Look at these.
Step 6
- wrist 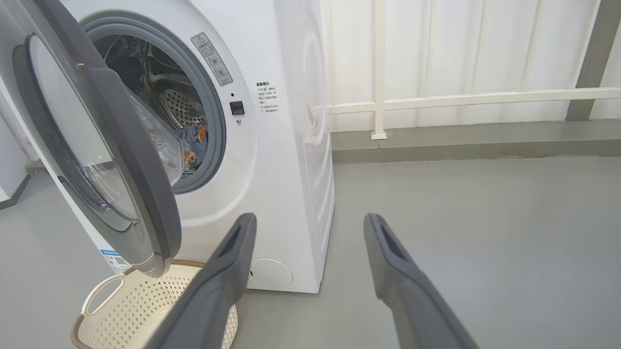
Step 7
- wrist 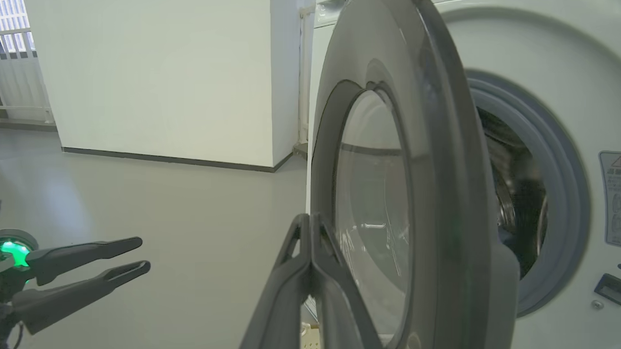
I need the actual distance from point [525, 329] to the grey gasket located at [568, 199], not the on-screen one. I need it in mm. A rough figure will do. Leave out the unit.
148

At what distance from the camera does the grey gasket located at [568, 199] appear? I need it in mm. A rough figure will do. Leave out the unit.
235

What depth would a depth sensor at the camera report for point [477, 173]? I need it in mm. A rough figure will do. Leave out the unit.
106

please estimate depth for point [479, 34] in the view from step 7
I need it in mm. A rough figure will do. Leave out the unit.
262

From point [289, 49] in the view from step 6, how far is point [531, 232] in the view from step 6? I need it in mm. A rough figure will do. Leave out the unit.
728

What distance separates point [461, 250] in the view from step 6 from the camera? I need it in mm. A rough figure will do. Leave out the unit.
667

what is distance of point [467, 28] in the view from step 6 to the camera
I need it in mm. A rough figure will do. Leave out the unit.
961

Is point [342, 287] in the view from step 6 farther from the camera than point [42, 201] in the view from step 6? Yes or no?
no

